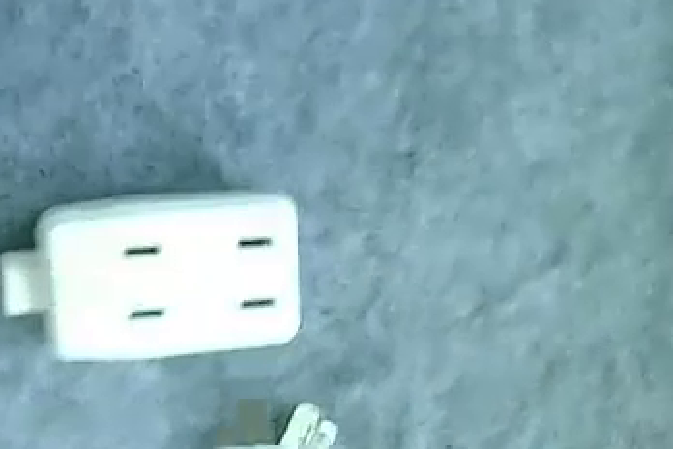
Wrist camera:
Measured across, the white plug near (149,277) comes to 1.2 in.
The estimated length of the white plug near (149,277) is 2.2 in.
